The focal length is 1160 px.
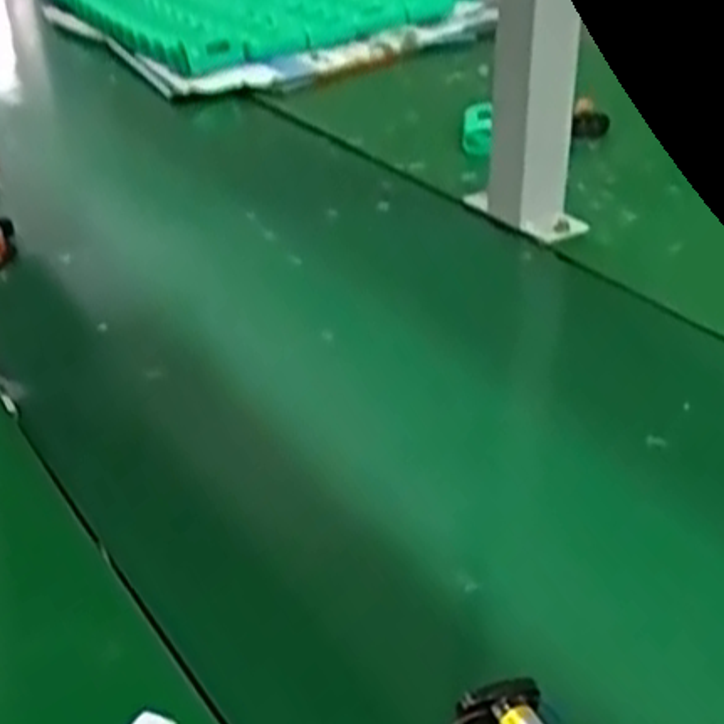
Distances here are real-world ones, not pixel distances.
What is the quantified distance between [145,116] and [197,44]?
99mm

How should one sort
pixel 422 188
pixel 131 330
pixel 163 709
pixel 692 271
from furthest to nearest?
pixel 422 188 → pixel 692 271 → pixel 131 330 → pixel 163 709

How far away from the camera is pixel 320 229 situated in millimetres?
911

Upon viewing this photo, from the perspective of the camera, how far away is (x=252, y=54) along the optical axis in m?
1.280

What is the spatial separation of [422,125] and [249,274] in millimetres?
393

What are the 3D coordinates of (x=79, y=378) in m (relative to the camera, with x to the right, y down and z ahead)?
(-0.173, 0.010, 0.703)

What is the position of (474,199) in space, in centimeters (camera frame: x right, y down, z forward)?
(8.7, -12.6, 92.7)

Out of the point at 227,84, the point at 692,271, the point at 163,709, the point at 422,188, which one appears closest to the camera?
the point at 163,709

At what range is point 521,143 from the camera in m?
0.844

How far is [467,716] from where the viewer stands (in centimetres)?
45.0

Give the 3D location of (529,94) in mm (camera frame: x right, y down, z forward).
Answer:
(114, -183, 827)

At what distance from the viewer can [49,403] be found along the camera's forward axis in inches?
27.05

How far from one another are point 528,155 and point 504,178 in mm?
29

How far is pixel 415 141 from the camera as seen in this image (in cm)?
106.7

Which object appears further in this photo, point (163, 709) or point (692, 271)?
point (692, 271)

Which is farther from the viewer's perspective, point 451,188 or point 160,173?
point 160,173

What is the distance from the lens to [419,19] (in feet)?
4.512

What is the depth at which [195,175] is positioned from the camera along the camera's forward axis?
1262 millimetres

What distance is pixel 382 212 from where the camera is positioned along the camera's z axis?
0.933 metres

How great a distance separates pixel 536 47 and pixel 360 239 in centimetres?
18.7

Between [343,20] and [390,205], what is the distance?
520 millimetres

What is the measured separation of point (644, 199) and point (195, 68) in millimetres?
549

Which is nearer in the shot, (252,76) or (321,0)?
(252,76)
